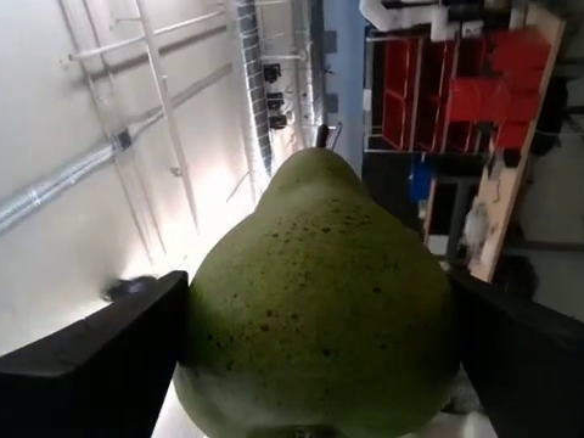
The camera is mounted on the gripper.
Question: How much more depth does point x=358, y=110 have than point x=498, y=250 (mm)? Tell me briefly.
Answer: Along the optical axis, point x=358, y=110 is offset behind point x=498, y=250 by 2521 mm.

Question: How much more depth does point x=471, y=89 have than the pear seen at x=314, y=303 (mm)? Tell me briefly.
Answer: Along the optical axis, point x=471, y=89 is offset behind the pear seen at x=314, y=303 by 1839 mm.

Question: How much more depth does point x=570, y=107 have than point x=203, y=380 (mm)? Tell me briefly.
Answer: Along the optical axis, point x=570, y=107 is offset behind point x=203, y=380 by 2648 mm.

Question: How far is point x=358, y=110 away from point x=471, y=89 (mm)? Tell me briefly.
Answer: Point x=471, y=89 lies at a distance from point x=358, y=110 of about 3064 mm.

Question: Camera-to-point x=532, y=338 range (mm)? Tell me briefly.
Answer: Point x=532, y=338 lies at roughly 73 mm from the camera.

